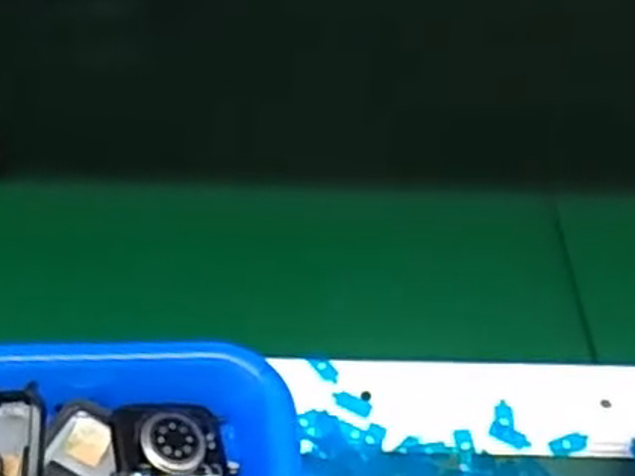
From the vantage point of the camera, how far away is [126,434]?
0.363 meters

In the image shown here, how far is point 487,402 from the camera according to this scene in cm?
41.7

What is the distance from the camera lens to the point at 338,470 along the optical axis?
38.9cm

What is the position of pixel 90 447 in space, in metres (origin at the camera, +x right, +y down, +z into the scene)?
(-0.087, 0.080, 0.375)

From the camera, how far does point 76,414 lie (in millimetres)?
377

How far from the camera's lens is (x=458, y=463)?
1.311 ft

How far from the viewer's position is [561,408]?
0.421 metres

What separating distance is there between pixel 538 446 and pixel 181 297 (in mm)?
260

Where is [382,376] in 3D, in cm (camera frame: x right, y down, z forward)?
(2.6, 5.7, 41.9)

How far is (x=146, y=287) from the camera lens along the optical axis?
0.591 meters

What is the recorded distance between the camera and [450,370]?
16.83 inches

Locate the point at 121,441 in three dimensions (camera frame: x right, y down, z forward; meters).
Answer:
(-0.072, 0.075, 0.362)

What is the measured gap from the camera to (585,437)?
41.3 centimetres
